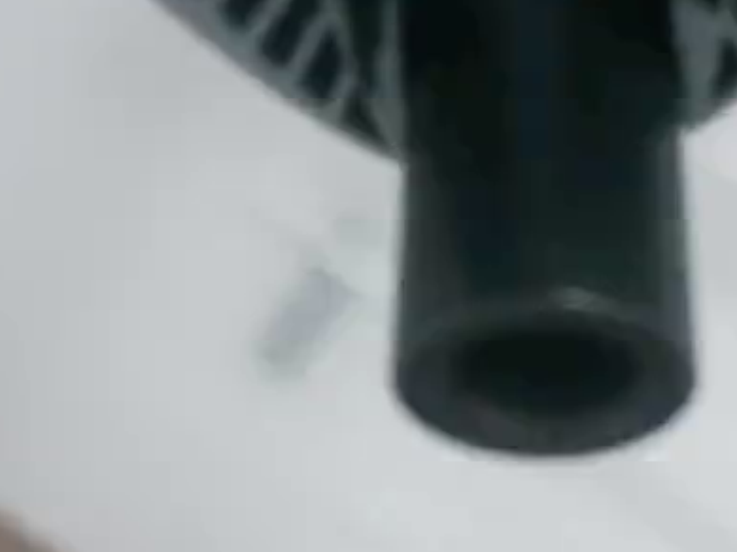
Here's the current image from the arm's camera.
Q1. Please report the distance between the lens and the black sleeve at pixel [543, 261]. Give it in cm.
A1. 9.0 cm

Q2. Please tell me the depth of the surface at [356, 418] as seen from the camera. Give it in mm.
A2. 260 mm

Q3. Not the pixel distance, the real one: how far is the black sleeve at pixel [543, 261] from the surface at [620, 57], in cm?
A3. 2.8 cm

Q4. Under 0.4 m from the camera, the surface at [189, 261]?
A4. yes

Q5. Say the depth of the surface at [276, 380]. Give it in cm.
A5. 25.9 cm

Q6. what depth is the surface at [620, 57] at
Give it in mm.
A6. 98 mm

